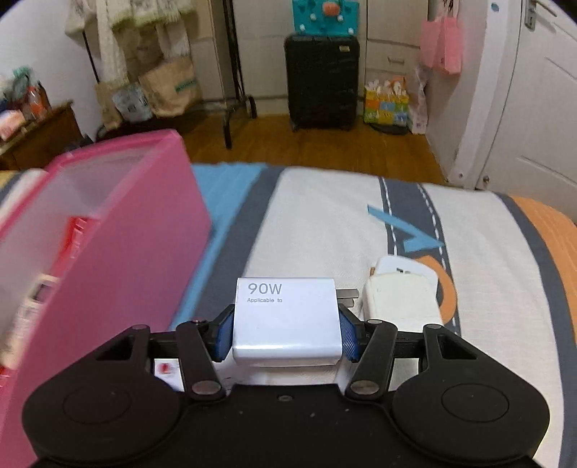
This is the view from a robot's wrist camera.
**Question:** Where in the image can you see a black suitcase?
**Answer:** (321,83)

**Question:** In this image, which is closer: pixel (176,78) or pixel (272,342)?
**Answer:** Pixel (272,342).

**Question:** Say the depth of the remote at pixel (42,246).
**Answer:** I can't see the remote here.

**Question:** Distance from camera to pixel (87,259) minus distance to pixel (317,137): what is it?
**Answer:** -118.5 centimeters.

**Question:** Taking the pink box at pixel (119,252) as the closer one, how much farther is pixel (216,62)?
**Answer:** 114.9 centimeters.

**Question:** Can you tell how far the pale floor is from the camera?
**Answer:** This photo doesn't show any pale floor.

